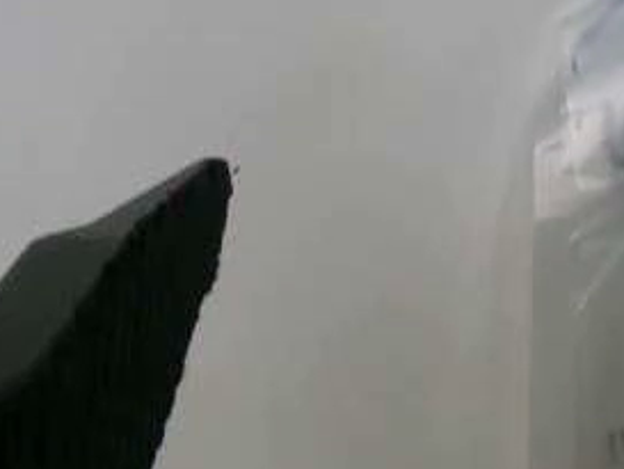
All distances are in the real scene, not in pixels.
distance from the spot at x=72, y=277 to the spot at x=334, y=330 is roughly 0.367 meters
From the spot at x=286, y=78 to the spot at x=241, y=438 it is 0.168 meters.
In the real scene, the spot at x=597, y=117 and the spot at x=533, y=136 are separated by 0.049 meters, point to point.
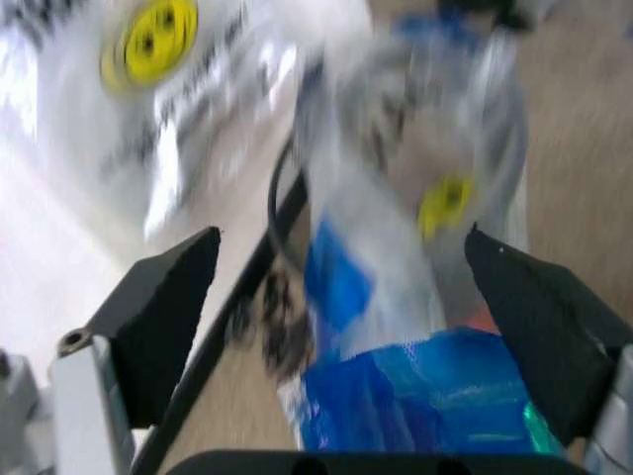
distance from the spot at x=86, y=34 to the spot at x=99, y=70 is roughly 0.029 meters
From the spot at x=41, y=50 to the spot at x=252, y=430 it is 0.454 meters.
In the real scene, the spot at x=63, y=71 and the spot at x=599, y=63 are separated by 0.796 meters, point to point.
